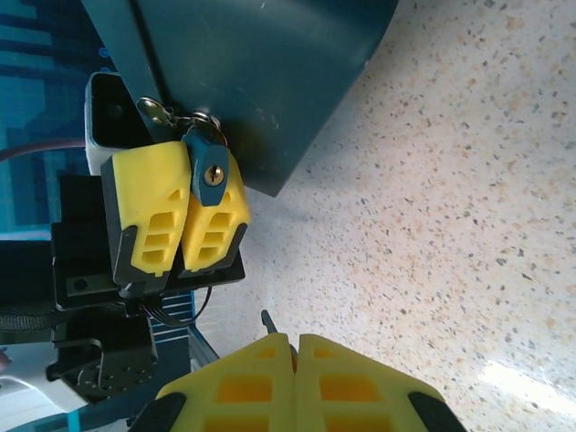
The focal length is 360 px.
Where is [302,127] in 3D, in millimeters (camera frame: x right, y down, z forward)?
(5, -31, 124)

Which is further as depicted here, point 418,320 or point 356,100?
point 356,100

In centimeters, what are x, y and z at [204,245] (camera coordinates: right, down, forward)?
(-3.9, 1.4, 16.8)

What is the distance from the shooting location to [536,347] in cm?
14.6

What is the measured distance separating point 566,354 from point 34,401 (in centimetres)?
34.0

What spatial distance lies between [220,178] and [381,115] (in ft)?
0.40

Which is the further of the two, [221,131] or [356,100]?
[356,100]

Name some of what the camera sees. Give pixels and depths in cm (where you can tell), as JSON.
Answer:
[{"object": "key", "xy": [269, 320]}, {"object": "padlock", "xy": [211, 176], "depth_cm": 13.9}, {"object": "wire ring", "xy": [205, 119]}]

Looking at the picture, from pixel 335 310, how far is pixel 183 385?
0.22 metres

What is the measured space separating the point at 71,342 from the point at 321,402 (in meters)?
0.26

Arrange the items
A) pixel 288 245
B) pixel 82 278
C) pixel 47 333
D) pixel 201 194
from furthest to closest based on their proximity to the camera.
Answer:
pixel 288 245, pixel 47 333, pixel 82 278, pixel 201 194

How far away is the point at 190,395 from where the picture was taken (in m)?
0.06

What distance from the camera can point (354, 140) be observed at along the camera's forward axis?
0.24m

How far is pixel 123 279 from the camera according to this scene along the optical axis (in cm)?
16.3

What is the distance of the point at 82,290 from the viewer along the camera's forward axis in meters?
0.18

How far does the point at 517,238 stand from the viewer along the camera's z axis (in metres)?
0.15

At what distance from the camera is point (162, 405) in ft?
0.20

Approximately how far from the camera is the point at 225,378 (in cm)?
7.0
